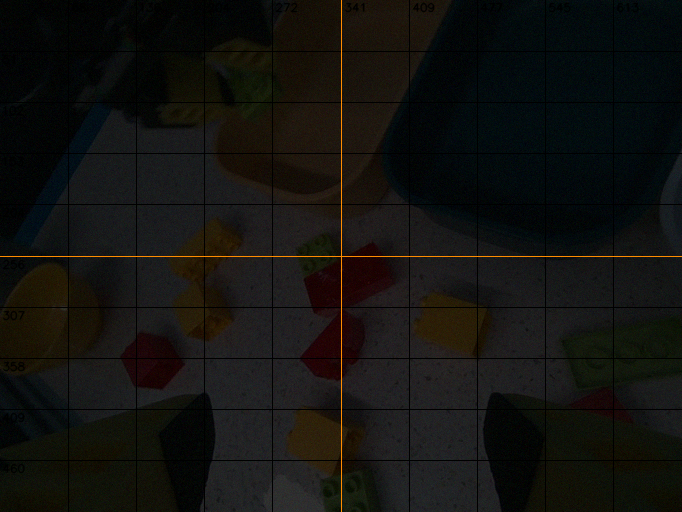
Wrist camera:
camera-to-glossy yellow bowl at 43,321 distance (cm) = 44.9
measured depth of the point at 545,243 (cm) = 22.4
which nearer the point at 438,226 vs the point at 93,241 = point at 438,226
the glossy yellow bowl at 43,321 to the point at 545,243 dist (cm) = 49.6
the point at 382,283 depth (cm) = 30.7
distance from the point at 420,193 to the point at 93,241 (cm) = 40.6
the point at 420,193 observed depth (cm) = 32.9
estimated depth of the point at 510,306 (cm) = 28.2
